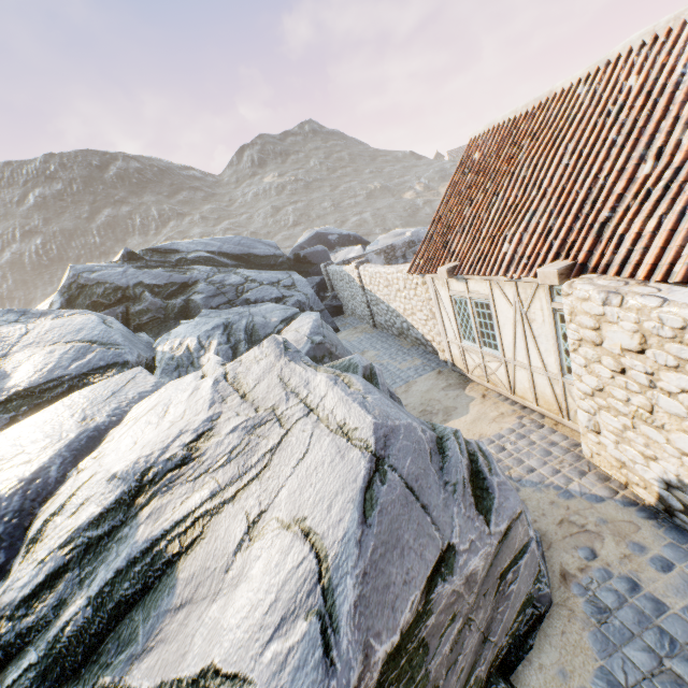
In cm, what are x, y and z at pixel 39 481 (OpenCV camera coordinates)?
(-406, 183, 459)

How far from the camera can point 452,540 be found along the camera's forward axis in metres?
2.69

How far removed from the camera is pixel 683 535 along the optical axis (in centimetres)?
421

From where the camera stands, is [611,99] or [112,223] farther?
[112,223]

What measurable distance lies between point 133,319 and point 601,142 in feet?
57.8

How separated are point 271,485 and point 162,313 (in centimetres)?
1544

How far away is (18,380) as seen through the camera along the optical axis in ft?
25.7

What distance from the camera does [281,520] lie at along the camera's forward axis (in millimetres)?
2848

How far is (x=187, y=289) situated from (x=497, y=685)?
17.5 metres

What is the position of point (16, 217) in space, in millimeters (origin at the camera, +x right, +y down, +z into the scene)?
(-68215, -26323, 71688)

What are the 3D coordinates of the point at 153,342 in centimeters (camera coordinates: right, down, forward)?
(-718, -6, 1295)

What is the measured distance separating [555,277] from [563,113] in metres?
4.01

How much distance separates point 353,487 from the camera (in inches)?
108

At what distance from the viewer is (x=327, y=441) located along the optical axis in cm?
329

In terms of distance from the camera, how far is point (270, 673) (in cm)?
201

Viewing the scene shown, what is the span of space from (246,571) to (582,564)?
417 cm

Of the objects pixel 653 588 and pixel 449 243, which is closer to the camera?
pixel 653 588

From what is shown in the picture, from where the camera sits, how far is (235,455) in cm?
361

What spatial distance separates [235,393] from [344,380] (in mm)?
1527

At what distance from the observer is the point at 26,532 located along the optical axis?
405 cm

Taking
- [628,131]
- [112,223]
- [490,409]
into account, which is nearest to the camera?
[628,131]

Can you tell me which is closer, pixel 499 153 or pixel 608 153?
pixel 608 153

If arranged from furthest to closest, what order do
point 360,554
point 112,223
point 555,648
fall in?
point 112,223 → point 555,648 → point 360,554
